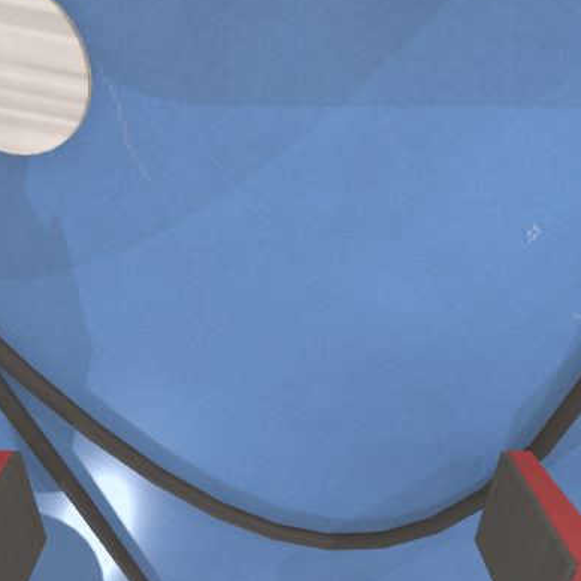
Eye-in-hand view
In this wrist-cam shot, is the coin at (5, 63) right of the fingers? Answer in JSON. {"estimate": false}
